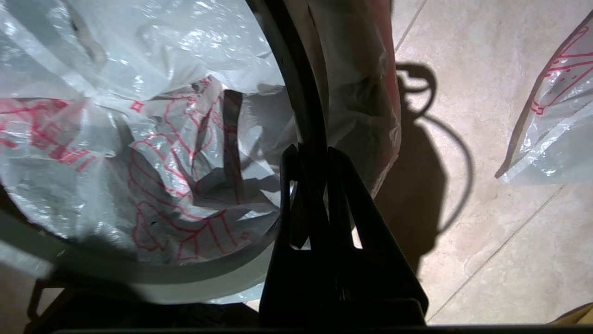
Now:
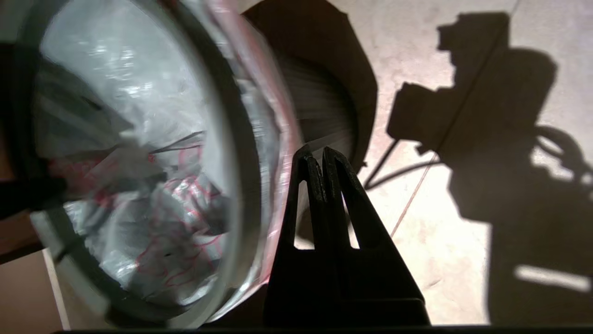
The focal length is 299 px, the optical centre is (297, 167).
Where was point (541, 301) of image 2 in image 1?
[422, 222]
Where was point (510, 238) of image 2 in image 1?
[407, 178]
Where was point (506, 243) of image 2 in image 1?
[404, 182]
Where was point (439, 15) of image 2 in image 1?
out of view
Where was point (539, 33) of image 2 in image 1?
[444, 15]
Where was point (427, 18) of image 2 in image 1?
out of view
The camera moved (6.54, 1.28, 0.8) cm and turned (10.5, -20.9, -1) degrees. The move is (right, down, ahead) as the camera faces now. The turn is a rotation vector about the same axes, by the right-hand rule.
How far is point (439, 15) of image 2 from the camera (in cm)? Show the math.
Same point in image 1: out of view, so can't triangulate
Depth ≈ 33.6 cm
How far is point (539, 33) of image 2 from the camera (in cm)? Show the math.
Same point in image 1: (444, 15)
Lens distortion: small
Without the rotation = (444, 15) rotated by (-10.5, 20.9, 1) degrees = (598, 50)
Disparity in x = 598 − 539 = 59 px
Pixels from centre = 598 − 297 = 301 px
Depth = (focal length × move right − pixels from centre × move ahead) / disparity = (299 × 6.54 − 301 × 0.8) / 59 = (1955.46 − 240.8) / 59 = 1714.66 / 59 = 29.1 cm
